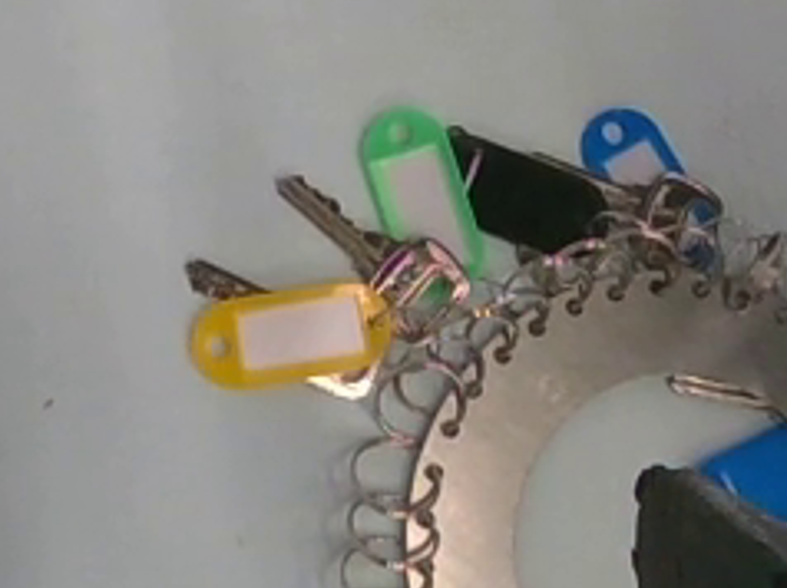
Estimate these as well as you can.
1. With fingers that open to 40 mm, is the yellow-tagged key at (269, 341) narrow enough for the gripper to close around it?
Yes
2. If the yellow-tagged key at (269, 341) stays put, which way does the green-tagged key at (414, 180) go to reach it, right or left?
left
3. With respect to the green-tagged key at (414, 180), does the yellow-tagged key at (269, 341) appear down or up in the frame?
down
